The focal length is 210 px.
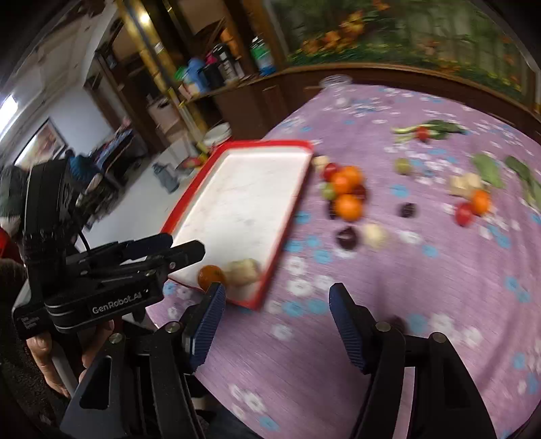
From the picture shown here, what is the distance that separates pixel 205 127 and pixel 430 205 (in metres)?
2.225

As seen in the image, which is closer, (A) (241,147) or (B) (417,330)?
(B) (417,330)

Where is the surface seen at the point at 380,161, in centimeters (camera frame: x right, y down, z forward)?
(18.2, -12.3, 31.5)

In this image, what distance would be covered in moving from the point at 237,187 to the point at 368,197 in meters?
0.223

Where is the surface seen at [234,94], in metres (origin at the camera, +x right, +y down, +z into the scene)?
(-0.321, -1.058, 1.320)

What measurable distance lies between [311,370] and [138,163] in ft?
14.419

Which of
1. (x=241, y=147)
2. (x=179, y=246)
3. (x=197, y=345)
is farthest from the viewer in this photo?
(x=241, y=147)

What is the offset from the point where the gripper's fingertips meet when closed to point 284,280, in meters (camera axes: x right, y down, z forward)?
(0.009, 0.021, 0.117)

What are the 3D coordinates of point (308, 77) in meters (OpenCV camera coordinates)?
(0.221, -1.053, 1.117)

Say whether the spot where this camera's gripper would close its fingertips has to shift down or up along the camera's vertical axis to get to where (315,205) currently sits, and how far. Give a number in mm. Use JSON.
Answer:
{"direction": "up", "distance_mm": 77}

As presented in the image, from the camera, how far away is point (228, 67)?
133.7 centimetres

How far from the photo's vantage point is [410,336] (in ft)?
0.217

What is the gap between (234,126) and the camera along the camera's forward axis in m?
1.640

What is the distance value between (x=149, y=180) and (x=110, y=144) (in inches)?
54.05

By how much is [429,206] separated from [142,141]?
4162mm

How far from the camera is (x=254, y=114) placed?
1.439 m

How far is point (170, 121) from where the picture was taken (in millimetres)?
3785

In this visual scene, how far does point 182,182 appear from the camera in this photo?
2.113 m

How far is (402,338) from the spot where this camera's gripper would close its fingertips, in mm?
82

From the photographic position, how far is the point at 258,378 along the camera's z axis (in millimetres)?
181

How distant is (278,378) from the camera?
17.7cm

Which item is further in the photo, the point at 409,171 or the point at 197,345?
the point at 409,171

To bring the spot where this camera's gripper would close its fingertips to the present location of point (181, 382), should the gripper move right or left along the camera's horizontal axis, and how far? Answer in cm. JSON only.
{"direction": "left", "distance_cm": 3.2}

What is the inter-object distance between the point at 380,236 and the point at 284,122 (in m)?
0.402

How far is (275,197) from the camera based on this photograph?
1.082 feet

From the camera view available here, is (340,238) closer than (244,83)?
Yes

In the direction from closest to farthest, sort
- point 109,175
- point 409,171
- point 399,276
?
point 399,276, point 409,171, point 109,175
